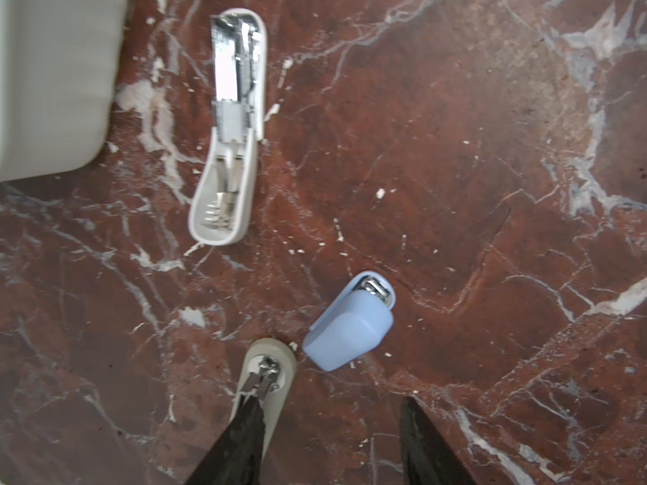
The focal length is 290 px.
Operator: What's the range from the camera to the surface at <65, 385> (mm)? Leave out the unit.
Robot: 271
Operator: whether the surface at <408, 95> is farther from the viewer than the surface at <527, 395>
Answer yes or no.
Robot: No.
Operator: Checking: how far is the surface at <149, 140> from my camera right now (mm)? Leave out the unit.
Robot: 187
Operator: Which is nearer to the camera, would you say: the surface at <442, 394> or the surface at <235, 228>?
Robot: surface at <235, 228>
